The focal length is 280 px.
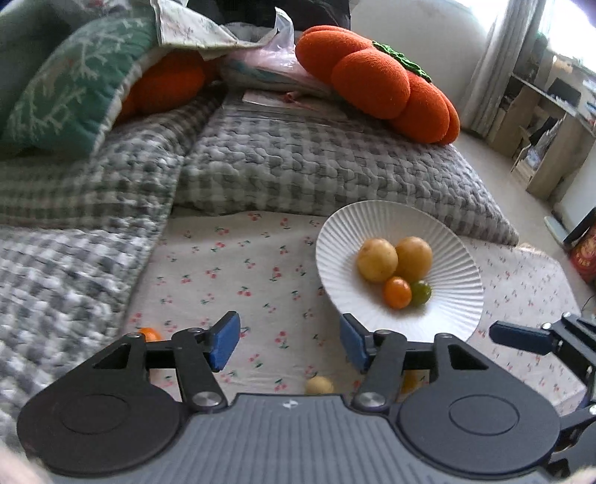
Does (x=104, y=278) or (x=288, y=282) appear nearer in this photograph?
(x=104, y=278)

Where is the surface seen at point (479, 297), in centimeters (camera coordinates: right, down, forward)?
(22.4, 5.0, 26.9)

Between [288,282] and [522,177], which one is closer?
[288,282]

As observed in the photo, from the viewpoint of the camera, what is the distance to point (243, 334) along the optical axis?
10.45 inches

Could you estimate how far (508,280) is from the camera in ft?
1.168

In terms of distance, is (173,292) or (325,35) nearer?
(173,292)

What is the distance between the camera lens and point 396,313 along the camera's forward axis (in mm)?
282

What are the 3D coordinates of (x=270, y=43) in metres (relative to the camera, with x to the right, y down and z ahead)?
(-0.040, -0.438, 0.454)

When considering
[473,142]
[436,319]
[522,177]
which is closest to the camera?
[436,319]

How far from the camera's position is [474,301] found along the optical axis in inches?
10.58

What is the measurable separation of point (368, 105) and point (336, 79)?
66 mm

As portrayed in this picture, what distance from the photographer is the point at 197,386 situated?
0.210 ft

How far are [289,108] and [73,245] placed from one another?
0.386 m

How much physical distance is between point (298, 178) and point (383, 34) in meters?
2.093

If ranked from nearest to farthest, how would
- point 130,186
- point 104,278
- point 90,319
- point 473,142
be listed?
point 90,319
point 104,278
point 130,186
point 473,142

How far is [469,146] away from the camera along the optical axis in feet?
5.364

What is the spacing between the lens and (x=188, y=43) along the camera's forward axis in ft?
1.093

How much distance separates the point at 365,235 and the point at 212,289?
192 millimetres

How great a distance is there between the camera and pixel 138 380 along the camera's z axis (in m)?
0.061

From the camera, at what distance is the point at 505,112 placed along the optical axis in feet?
4.888

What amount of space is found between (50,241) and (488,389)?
0.383 m

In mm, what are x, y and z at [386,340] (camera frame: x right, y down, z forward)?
(35, 31, 93)

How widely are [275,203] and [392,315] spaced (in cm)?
20.4
